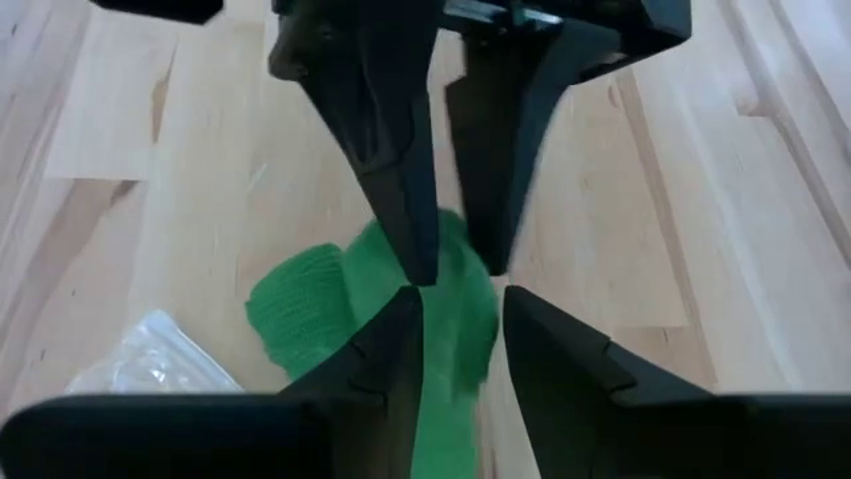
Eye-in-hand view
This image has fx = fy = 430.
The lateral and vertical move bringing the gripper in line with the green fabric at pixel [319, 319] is 4.5 centimeters left and 2.0 centimeters down.
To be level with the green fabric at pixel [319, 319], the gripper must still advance 2.8 centimeters.
